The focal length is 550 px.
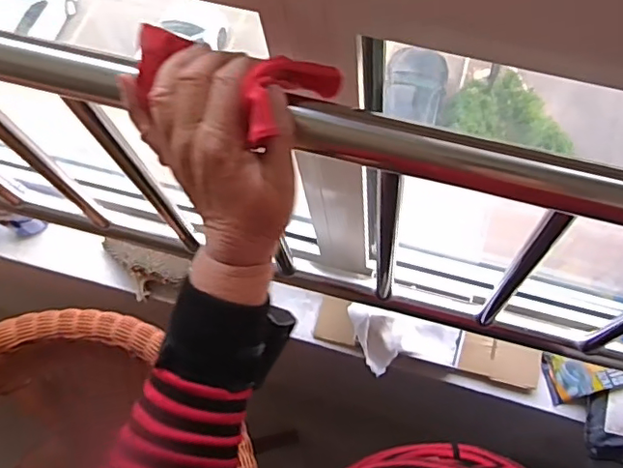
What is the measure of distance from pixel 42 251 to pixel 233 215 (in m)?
0.747

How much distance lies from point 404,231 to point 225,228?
52.9cm

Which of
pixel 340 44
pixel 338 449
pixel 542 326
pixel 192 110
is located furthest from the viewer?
pixel 338 449

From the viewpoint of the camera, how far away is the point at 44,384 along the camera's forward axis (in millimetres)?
987

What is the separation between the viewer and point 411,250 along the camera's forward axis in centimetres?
86.3

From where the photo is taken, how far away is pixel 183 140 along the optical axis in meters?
0.377

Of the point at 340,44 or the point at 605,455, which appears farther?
the point at 605,455

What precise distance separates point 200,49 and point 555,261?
0.654 metres

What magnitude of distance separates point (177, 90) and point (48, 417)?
870mm

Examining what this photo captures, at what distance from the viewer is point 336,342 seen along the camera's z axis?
856 mm

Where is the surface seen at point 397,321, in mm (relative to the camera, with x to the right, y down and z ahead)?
(124, 124, 771)

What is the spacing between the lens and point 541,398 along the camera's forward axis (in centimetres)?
77.8

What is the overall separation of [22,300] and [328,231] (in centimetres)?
163.4

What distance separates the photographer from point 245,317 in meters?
0.440

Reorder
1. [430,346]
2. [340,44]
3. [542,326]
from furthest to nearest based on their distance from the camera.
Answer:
[430,346] > [542,326] > [340,44]

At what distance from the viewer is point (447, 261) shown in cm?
84.0

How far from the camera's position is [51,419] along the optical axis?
103.8cm

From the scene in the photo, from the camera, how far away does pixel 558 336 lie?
65.9 centimetres

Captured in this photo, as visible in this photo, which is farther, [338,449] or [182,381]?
[338,449]

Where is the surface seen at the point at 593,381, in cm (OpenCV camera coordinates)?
(40.4, 21.1, 74.6)

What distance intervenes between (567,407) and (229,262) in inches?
24.45

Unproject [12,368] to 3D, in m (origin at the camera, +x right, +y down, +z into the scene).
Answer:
(-0.468, 0.215, 0.937)

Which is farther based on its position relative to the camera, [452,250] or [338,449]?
[338,449]
